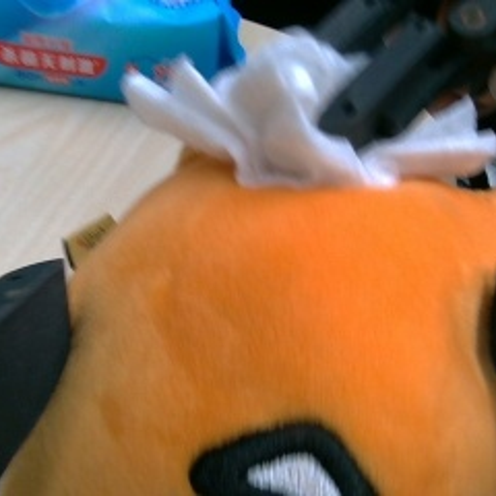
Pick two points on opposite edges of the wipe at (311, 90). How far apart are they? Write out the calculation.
Real span ≈ 3.4 cm
Opposite edges: (311, 36), (311, 187)
Apparent span = 187 − 36 = 151 px
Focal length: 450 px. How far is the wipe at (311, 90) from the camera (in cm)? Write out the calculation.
Depth = focal length × real span ÷ apparent span = 450 × 3.4 ÷ 151 = 10.1 cm
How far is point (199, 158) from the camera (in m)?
0.10
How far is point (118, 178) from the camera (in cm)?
22.7
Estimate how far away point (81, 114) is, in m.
0.26
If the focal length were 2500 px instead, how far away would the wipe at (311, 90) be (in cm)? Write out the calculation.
Depth = focal length × real span ÷ apparent span = 2500 × 3.4 ÷ 151 = 56.3 cm
